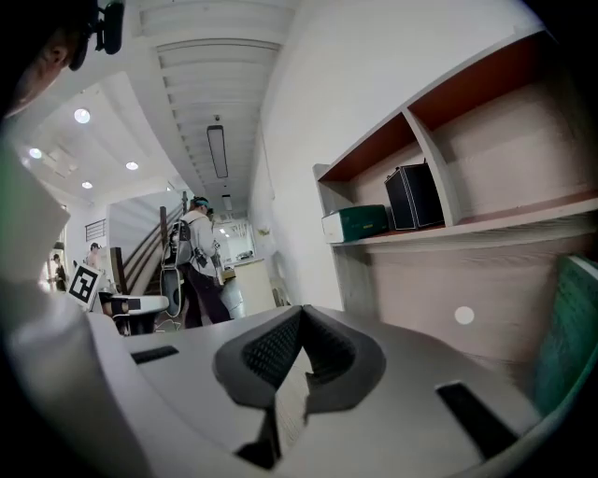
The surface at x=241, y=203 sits 15.7ft from the camera.
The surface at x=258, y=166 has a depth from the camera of 6.5ft.
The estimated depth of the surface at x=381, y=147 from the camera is 0.9ft.
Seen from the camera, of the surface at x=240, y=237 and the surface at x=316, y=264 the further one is the surface at x=240, y=237.
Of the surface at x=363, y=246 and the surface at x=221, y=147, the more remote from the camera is the surface at x=221, y=147.
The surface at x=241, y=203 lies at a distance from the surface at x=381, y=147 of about 17.0ft.
